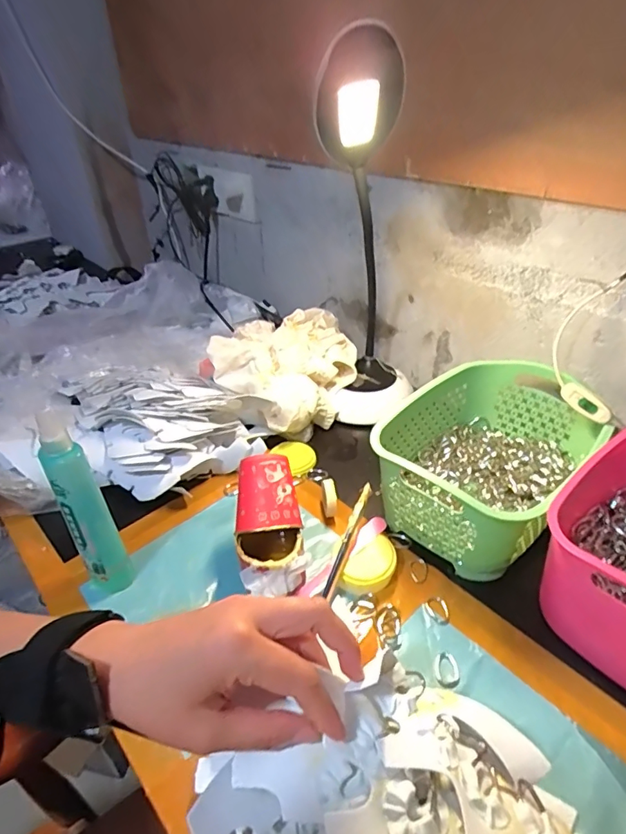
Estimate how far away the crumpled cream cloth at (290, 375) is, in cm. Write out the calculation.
Opposite edges: (212, 375), (356, 375)
True size ≈ 22.3 cm
Apparent size = 356 - 212 = 144 px
Focal length ≈ 480 px
Depth = focal length · true size / apparent size = 480 · 22.3 / 144 = 74.3 cm
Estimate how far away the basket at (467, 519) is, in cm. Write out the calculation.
Opposite edges: (551, 367), (396, 532)
True size ≈ 27.3 cm
Apparent size = √((551 - 396)² + (532 - 367)²) = 226 px
Depth = focal length · true size / apparent size = 480 · 27.3 / 226 = 58.0 cm
